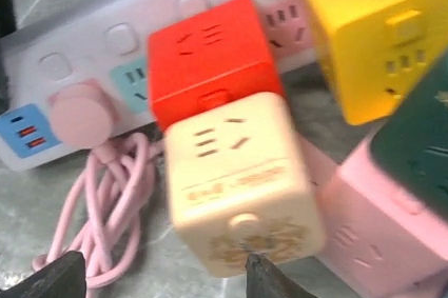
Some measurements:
Input: Were the red cube plug and the pink power strip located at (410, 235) swapped, would the camera then see the pink power strip to the right or left of the red cube plug?
Output: left
Input: If the red cube plug were pushed sideways until it fit snugly against the pink power strip, which way would it travel in the photo, right or left?
Output: right
